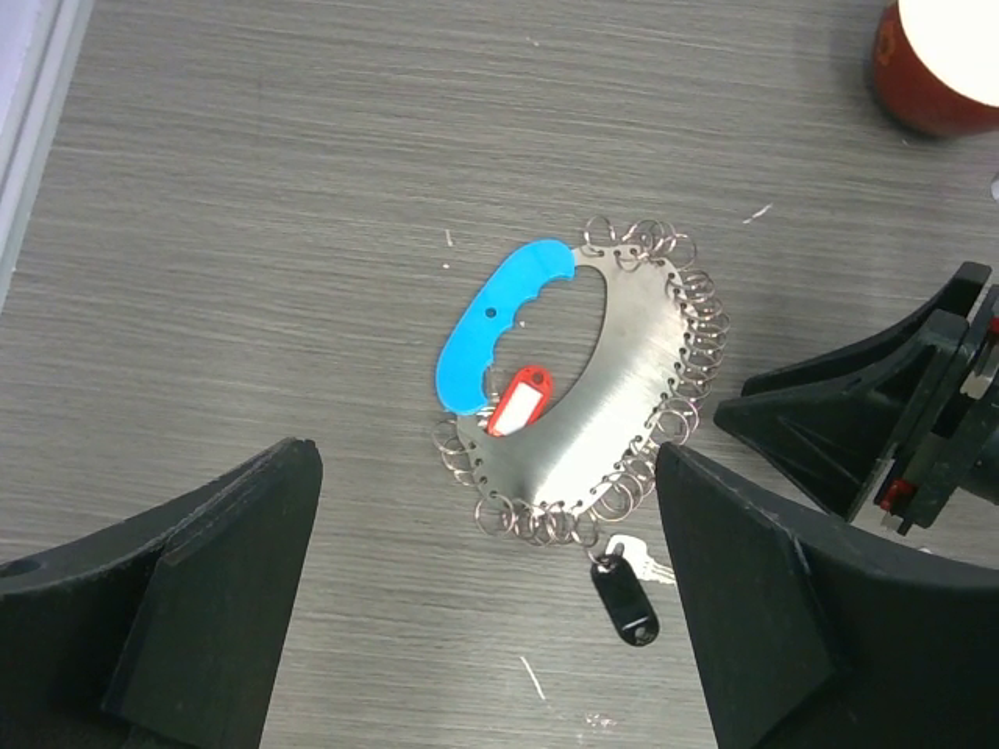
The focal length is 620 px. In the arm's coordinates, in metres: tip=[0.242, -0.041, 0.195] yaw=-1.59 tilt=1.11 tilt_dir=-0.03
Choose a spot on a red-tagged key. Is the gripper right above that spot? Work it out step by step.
Red-tagged key: at (525, 398)
Where the gripper would land: (479, 491)
Gap right in the picture ≈ 0.024 m
Gap up in the picture ≈ 0.048 m
Picture right, in the arm's axes = (cos(yaw), sin(yaw)) = (cos(-1.59), sin(-1.59)) = (-0.019, -1.000)
Picture up, in the arm's axes = (-sin(yaw), cos(yaw)) = (1.000, -0.019)
Move = gap right * picture right + gap up * picture up = 0.024 * (-0.019, -1.000) + 0.048 * (1.000, -0.019) = (0.048, -0.025) m
Target = tip + move = (0.242, -0.041) + (0.048, -0.025) = (0.290, -0.066) m
Length of the move = sqrt(0.048^2 + (-0.025)^2) = 0.054 m
Lined up (within 0.02 m)? 0.054 >= 0.02, so no
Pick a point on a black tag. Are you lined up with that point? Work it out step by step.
Black tag: at (626, 601)
Where the gripper would land: (479, 491)
Gap right in the picture ≈ 0.076 m
Gap up in the picture ≈ -0.057 m
Picture right, in the arm's axes = (cos(yaw), sin(yaw)) = (cos(-1.59), sin(-1.59)) = (-0.019, -1.000)
Picture up, in the arm's axes = (-sin(yaw), cos(yaw)) = (1.000, -0.019)
Move = gap right * picture right + gap up * picture up = 0.076 * (-0.019, -1.000) + (-0.057) * (1.000, -0.019) = (-0.058, -0.075) m
Target = tip + move = (0.242, -0.041) + (-0.058, -0.075) = (0.184, -0.116) m
Length of the move = sqrt((-0.058)^2 + (-0.075)^2) = 0.095 m
Lined up (within 0.02 m)? 0.095 >= 0.02, so no
